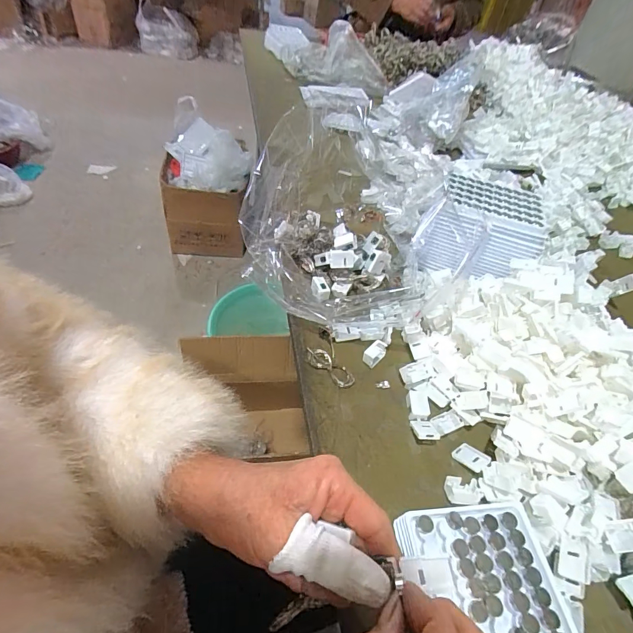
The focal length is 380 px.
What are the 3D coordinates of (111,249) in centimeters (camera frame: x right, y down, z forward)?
(-81.1, -26.3, 151.5)

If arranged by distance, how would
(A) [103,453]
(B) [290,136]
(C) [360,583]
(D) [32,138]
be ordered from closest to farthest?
(C) [360,583] < (A) [103,453] < (B) [290,136] < (D) [32,138]

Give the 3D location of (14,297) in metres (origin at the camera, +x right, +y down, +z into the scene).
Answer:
(-0.195, -0.012, 0.248)

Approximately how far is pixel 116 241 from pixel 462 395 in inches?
61.74

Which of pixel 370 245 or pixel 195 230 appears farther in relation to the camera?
pixel 195 230

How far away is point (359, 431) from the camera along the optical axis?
344mm

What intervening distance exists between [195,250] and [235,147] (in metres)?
0.407

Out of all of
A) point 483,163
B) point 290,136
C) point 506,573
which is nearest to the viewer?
point 506,573

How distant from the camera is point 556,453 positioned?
312mm

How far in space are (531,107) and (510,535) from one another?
99.0 cm

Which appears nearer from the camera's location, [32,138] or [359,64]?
[359,64]

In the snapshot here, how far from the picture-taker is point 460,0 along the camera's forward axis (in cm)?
137.9

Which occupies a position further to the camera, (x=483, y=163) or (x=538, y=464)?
(x=483, y=163)

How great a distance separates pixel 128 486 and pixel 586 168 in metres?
0.876

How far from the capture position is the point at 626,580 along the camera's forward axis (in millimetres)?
274

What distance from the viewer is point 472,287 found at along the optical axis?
1.397 ft

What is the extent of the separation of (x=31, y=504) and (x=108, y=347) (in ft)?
0.407

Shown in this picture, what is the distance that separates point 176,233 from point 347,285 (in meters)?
1.144

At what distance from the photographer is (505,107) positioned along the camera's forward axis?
0.951 m

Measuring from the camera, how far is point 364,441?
34.0cm

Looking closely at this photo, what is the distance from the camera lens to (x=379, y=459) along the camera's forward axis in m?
0.333

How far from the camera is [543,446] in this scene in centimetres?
31.6

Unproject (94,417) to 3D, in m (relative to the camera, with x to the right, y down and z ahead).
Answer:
(-0.139, 0.063, 0.241)
